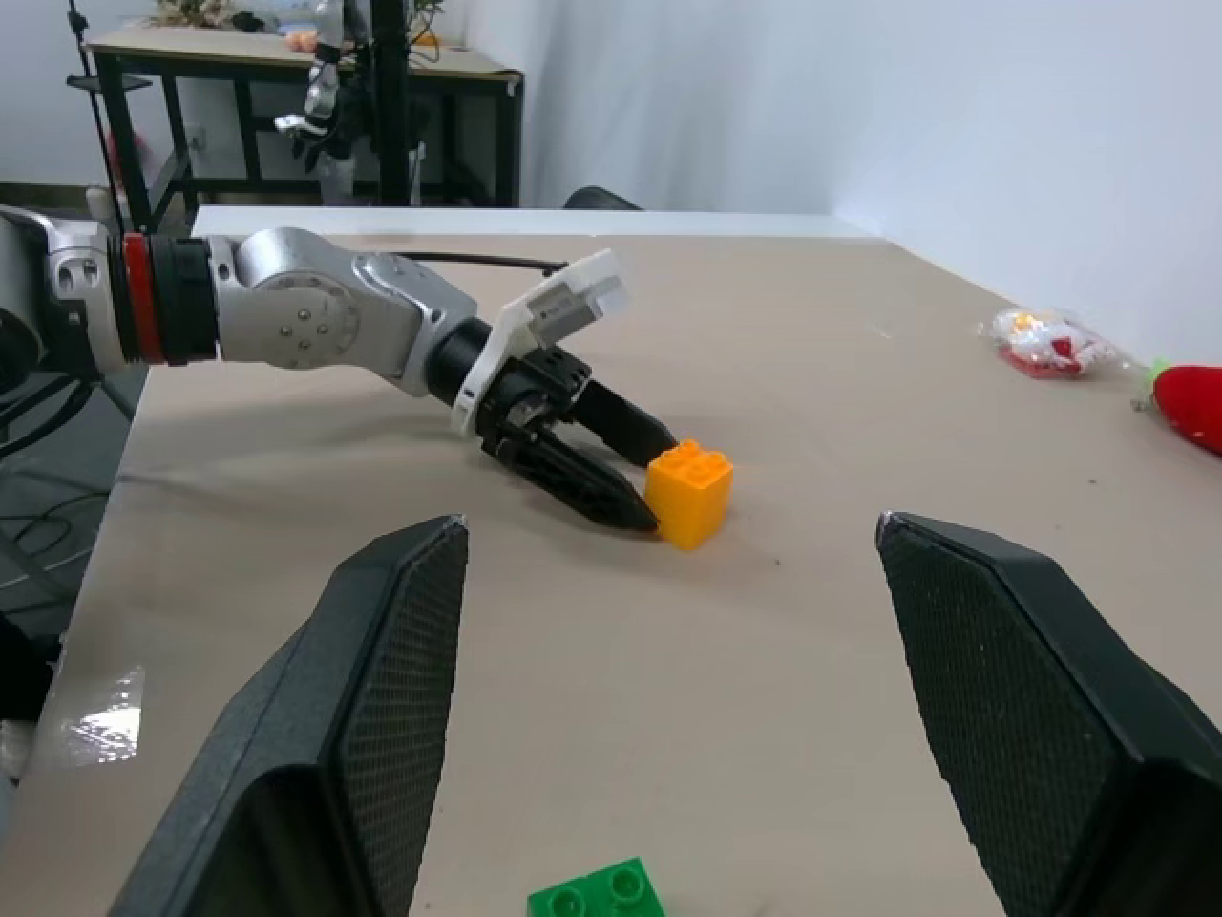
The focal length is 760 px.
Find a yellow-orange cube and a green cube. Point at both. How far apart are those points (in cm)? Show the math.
Yellow-orange cube: at (690, 478), depth: about 34.4 cm
Green cube: at (617, 889), depth: about 18.6 cm
Gap in the image plane: about 10.5 cm
Depth gap = 34.4 - 18.6 = 15.8 cm
Straight-line distance = sqrt(gap in the image plane^2 + depth gap^2) = sqrt(10.5^2 + 15.8^2) = 19.0 cm
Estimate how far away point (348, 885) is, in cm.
6.4
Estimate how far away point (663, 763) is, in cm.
25.0
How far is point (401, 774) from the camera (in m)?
0.073
